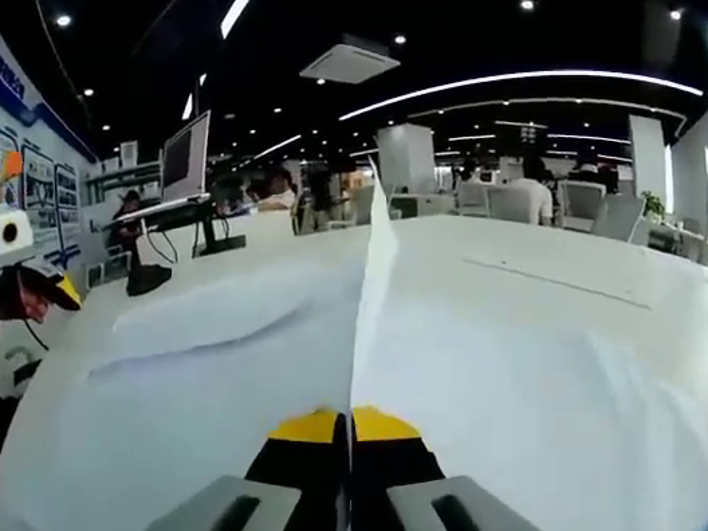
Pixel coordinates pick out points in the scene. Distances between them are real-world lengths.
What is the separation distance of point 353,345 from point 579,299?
255 millimetres

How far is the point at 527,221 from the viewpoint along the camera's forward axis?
190.0 cm

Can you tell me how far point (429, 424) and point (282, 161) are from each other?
18.818ft

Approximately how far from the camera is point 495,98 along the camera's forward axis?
4156 millimetres

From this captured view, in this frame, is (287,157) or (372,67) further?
(287,157)

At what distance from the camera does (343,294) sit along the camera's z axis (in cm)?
30.4

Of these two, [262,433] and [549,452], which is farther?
[262,433]

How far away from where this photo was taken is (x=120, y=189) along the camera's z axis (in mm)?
3672

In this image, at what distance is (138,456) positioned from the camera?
3.40 inches

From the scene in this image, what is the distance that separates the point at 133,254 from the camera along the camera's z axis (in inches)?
95.29

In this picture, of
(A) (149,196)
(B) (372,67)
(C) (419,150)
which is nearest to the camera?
(B) (372,67)

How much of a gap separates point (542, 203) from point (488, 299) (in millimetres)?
2128

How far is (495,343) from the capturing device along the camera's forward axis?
0.604ft

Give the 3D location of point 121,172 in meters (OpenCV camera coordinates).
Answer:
(-3.715, -1.598, 3.229)

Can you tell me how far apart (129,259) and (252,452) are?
130.59 inches

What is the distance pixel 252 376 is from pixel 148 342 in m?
0.132

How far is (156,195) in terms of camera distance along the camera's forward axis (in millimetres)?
3886

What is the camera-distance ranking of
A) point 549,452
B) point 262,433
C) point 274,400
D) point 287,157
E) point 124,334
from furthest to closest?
point 287,157
point 124,334
point 274,400
point 262,433
point 549,452

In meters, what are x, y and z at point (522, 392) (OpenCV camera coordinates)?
(0.098, 0.071, 0.130)

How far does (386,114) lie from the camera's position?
537.4 centimetres

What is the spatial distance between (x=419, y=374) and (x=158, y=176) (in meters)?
5.291

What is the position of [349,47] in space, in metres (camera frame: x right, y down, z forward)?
(-0.025, -2.365, 2.385)
